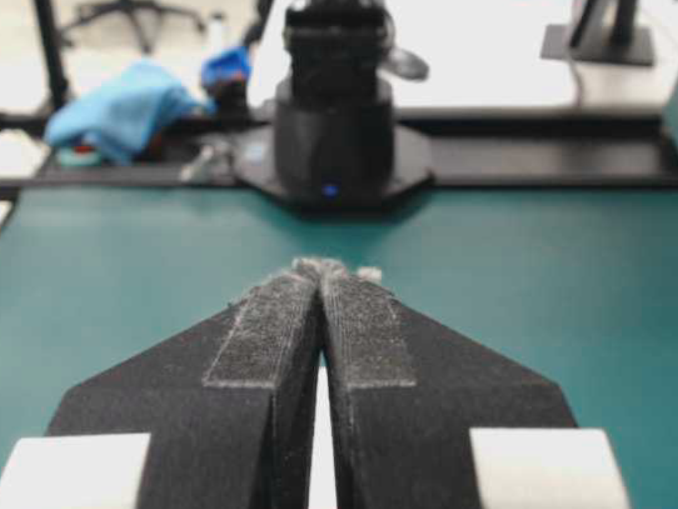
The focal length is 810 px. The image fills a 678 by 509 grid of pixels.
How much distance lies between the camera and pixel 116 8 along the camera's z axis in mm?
3366

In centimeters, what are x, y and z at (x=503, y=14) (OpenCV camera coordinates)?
(29.5, -43.1, 146.2)

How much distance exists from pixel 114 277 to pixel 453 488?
2.116 ft

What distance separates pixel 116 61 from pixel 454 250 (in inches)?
103.89

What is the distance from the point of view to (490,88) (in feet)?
3.687

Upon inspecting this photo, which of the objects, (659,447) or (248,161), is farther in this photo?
(248,161)

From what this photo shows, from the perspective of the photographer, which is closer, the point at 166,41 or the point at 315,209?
the point at 315,209

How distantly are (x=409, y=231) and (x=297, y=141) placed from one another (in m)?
0.135

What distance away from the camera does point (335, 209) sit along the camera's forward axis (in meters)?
0.785

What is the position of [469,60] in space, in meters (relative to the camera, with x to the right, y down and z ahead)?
(0.197, -0.292, 1.228)

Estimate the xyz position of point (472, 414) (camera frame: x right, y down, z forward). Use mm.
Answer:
(13, 16, 82)

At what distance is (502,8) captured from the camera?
1496 mm

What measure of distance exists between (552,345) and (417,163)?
10.86 inches

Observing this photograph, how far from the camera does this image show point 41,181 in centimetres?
82.5

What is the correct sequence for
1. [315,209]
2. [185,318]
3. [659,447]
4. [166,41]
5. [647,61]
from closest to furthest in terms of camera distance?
[659,447] < [185,318] < [315,209] < [647,61] < [166,41]

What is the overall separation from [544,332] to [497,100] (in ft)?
1.712

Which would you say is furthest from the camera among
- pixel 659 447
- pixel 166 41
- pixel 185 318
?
pixel 166 41

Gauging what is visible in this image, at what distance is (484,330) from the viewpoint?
0.633m

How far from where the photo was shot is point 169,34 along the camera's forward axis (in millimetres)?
3374

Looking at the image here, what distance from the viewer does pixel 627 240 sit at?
758 millimetres

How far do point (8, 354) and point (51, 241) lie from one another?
16.6 cm

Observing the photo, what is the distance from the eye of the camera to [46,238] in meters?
0.741
